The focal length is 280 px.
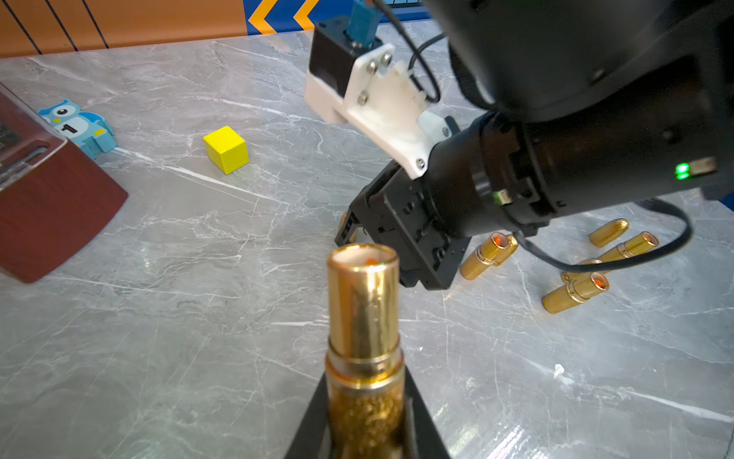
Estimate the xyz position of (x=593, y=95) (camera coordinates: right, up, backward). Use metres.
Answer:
(0.069, 0.038, -0.083)

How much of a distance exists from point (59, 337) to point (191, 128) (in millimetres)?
219

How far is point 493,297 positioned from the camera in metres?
0.28

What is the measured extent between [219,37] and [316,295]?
0.47 metres

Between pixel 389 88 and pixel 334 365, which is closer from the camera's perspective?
pixel 334 365

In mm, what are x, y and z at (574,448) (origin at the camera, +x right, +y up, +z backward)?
(161, -159, -220)

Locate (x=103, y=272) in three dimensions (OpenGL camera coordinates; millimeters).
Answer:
(-209, -32, -222)

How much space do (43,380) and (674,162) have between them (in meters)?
0.34

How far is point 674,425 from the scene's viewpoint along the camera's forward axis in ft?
0.80

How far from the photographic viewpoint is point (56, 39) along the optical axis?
36.3 centimetres

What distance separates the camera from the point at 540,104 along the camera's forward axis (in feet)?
0.30

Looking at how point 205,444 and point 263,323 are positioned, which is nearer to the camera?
point 205,444

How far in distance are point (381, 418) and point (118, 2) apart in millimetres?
565

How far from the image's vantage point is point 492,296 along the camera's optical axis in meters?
0.28

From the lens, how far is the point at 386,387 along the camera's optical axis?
0.201 feet

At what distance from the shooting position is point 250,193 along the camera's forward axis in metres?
0.29

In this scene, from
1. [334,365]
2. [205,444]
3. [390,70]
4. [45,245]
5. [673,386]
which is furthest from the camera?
[673,386]

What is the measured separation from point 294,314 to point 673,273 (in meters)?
0.45

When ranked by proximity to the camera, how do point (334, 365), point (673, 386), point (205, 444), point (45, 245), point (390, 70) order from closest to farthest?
point (334, 365) → point (390, 70) → point (205, 444) → point (45, 245) → point (673, 386)

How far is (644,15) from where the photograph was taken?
2.64 inches

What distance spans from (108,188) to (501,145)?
30.5 cm

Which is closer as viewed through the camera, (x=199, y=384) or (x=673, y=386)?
(x=199, y=384)

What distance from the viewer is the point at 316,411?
0.07 m
